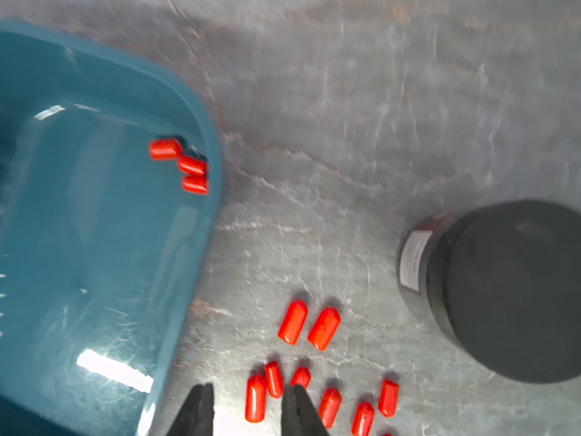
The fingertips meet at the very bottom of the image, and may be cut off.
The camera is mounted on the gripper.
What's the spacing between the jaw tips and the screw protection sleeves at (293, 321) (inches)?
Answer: 3.8 in
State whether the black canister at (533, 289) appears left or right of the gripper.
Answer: right
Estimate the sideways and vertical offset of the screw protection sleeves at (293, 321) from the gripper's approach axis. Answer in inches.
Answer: right by 1.1 in; down by 1.8 in
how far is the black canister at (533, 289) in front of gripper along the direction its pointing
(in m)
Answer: 0.043 m
